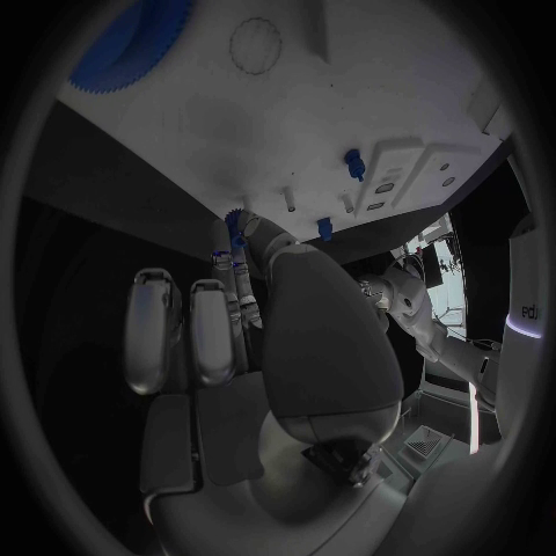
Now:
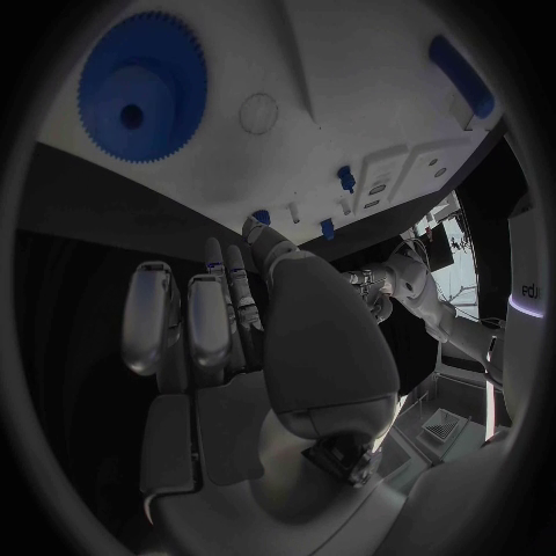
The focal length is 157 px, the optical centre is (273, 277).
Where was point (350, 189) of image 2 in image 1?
[359, 176]
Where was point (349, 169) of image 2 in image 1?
[358, 154]
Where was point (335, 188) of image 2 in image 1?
[339, 176]
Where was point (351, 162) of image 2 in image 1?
[361, 146]
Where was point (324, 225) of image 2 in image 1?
[322, 224]
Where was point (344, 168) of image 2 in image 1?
[353, 151]
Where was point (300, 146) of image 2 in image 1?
[305, 105]
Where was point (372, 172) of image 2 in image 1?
[383, 162]
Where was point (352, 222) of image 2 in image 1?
[352, 227]
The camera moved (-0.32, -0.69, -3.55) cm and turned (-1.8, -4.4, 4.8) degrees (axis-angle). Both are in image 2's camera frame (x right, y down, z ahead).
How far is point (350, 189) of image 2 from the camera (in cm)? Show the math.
Same point in image 1: (359, 176)
Lens distortion: too large to triangulate
Depth ≈ 14.0 cm
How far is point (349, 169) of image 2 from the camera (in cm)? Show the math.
Same point in image 1: (358, 154)
Lens distortion: too large to triangulate
Depth ≈ 13.6 cm
